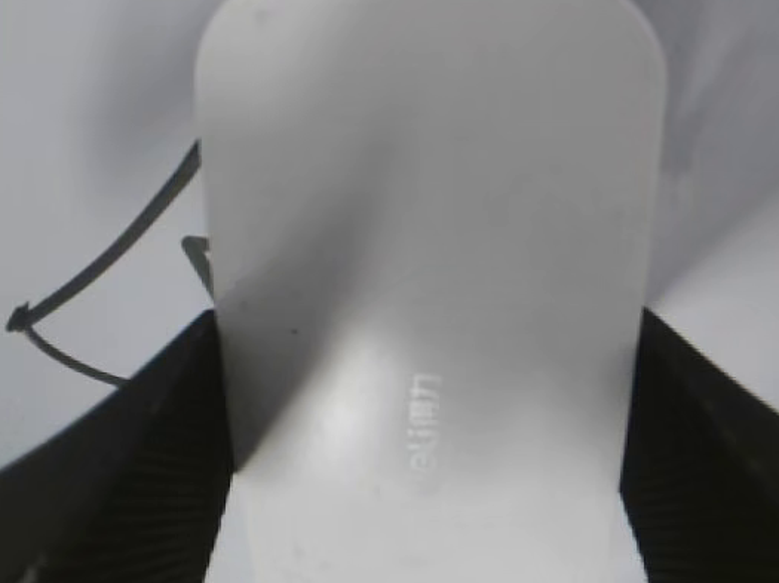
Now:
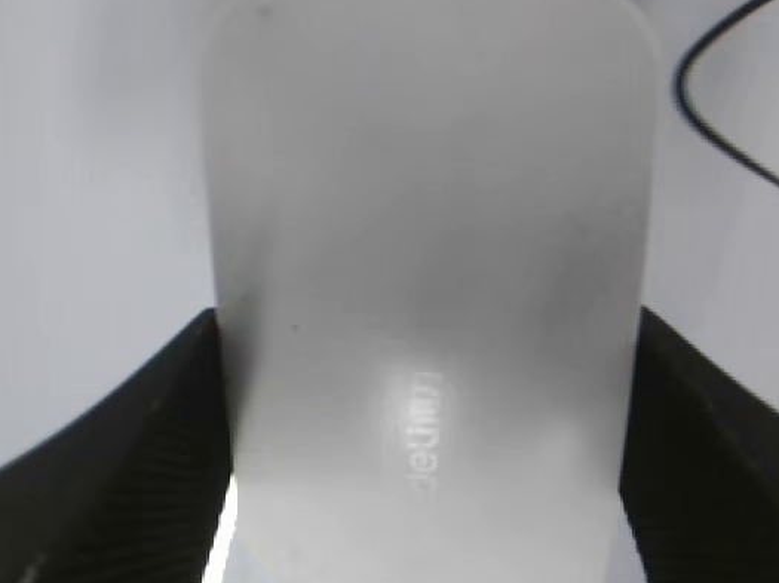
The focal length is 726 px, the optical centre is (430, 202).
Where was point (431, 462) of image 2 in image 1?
moved
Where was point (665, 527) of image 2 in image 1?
on the gripper
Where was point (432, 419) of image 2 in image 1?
moved
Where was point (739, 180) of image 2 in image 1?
out of view
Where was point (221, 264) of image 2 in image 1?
moved
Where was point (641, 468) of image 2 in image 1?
on the gripper
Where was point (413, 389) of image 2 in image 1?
moved
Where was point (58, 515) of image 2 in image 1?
on the gripper
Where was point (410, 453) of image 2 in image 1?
moved
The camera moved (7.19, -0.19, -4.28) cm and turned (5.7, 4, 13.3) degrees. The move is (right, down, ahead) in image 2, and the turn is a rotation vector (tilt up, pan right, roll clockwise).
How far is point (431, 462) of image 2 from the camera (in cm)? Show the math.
Same point in image 1: it moved, so can't triangulate
Estimated depth ≈ 10.9 cm
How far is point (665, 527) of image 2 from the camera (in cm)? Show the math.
Same point in image 1: it moves with the camera, so can't triangulate
Estimated depth ≈ 9.4 cm
